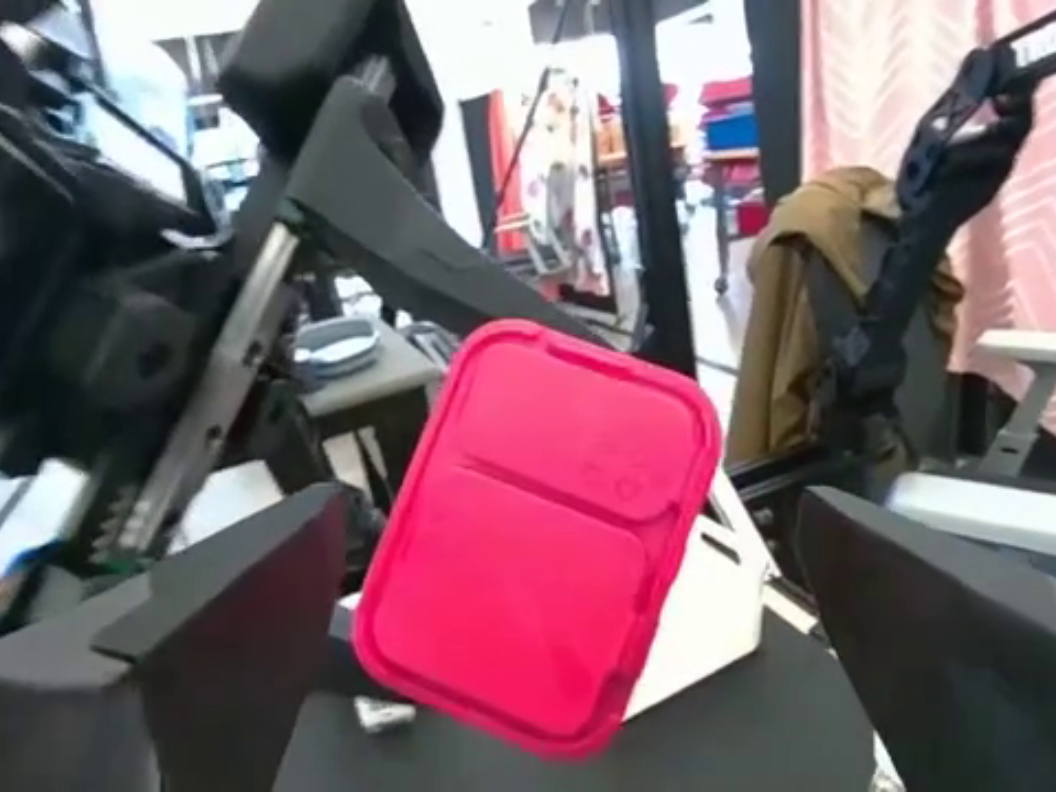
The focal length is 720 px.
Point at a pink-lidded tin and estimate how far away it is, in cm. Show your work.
Pixel: (537, 535)
Opposite edges: (466, 722), (609, 350)
Size in pixels = √((609 − 466)² + (722 − 350)²) = 399 px
Real size ≈ 6.6 cm
Distance from the camera = focal length × real size / size in pixels = 720 × 6.6 / 399 = 11.9 cm
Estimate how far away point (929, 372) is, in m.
1.079
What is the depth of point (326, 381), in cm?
107.7
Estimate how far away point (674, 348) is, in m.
0.729
